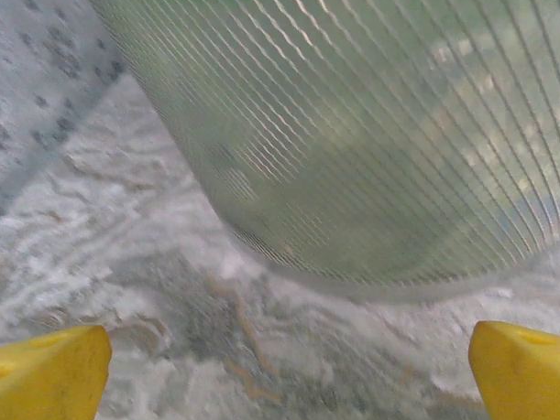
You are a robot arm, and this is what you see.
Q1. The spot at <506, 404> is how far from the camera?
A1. About 78 mm.

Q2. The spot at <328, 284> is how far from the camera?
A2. About 169 mm.

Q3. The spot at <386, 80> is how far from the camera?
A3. About 82 mm.

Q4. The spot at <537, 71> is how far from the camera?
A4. About 79 mm.

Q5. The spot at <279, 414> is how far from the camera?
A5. About 137 mm.

